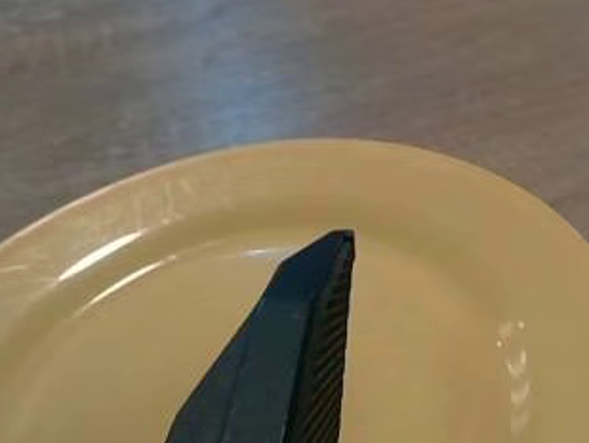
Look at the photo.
**At what distance from the camera does the spot at pixel 73,83 appear, in mm?**
388mm

**Say the depth of the spot at pixel 454,172. In mm, please.**
237mm

**the depth at the spot at pixel 458,310, in mm?**
212mm

**What distance is there between the spot at pixel 528,2 and the spot at pixel 222,262, in mm?**
224mm

**Can you see whether the spot at pixel 528,2 or the spot at pixel 412,274 is farther from the camera?**
the spot at pixel 528,2

